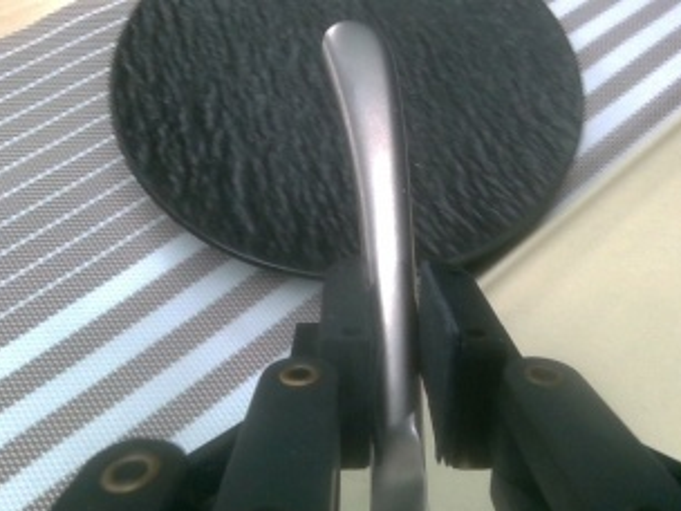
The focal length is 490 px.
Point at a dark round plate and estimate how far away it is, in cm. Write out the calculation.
Position in the image: (227, 119)
Edge pixels: (117, 137), (576, 137)
Apparent size = 576 - 117 = 459 px
Actual size: about 19.2 cm
Distance from the camera = focal length * actual size / apparent size = 490 * 19.2 / 459 = 20.5 cm
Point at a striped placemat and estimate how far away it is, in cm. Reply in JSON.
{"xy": [79, 332], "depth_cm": 18.6}
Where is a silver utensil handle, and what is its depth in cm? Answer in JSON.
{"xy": [355, 52], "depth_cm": 10.1}
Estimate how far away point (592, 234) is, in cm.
20.9
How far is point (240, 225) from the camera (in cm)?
18.6
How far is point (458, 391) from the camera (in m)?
0.07
